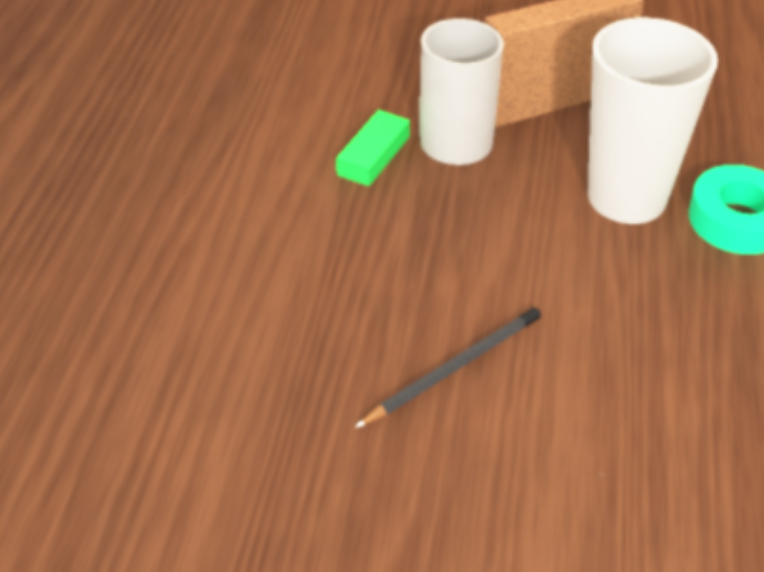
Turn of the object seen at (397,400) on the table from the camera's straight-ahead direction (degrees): 52
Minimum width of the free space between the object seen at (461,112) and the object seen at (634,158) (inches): 2.5
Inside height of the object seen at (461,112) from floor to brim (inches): 3.1
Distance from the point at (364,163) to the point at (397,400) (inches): 7.4
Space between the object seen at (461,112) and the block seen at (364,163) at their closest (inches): 0.3
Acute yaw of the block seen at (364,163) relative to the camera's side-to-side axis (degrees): 63
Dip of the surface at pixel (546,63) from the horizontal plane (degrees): 90
